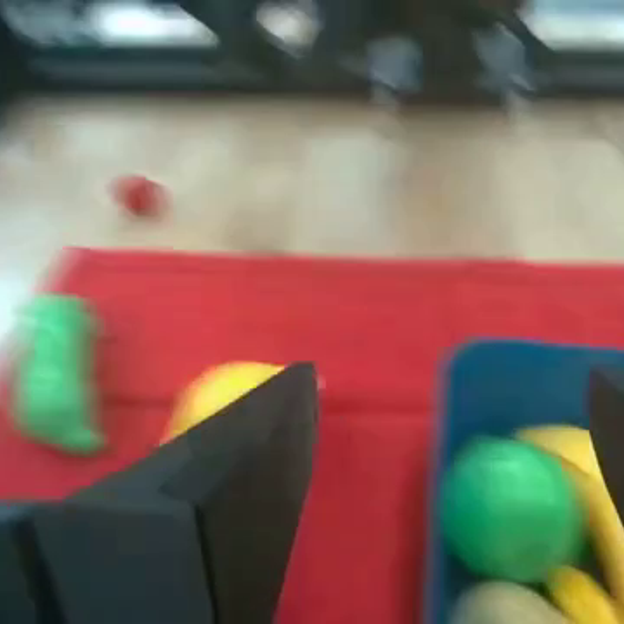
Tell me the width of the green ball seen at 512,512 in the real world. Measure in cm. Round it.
5 centimeters.
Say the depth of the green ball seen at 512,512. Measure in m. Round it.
0.19 meters.
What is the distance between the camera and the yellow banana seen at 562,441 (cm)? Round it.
22 centimeters.
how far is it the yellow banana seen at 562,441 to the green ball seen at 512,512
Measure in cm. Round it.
4 centimeters.
